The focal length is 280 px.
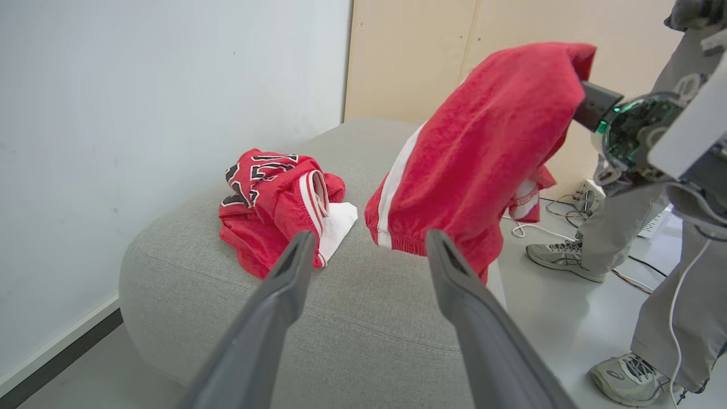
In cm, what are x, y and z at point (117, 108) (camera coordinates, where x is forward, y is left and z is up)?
(50.2, 46.9, 20.8)

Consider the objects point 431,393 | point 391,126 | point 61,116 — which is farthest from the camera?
point 391,126

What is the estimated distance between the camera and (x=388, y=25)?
120.9 cm

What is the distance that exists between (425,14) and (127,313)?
1.39m

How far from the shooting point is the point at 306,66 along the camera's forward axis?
1082mm

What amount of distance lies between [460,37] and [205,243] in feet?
4.21

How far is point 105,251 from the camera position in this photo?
1.791 feet

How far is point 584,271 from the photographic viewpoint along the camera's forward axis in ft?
3.52

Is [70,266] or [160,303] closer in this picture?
[160,303]

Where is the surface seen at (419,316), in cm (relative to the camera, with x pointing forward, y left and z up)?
(31.4, -6.3, -11.3)

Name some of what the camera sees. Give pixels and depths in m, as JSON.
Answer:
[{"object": "seat", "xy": [369, 330], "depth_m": 0.306}, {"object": "jersey", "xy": [272, 205], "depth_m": 0.331}]

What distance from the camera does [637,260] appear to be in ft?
3.90

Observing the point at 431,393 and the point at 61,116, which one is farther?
the point at 61,116

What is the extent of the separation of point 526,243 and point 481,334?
1371 millimetres

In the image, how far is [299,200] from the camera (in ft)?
1.09

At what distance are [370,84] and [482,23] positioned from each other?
1.773ft

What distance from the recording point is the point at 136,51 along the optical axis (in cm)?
50.4

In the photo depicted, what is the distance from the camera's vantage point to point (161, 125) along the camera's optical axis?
1.955ft
